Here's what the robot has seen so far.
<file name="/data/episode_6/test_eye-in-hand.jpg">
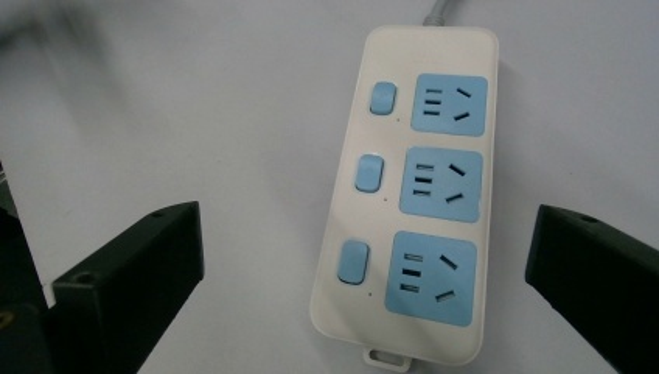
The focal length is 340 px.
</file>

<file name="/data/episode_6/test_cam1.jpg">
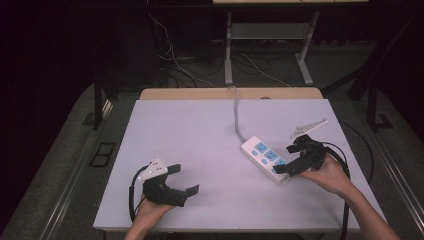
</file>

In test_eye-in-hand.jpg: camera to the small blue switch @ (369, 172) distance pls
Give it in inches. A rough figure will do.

6

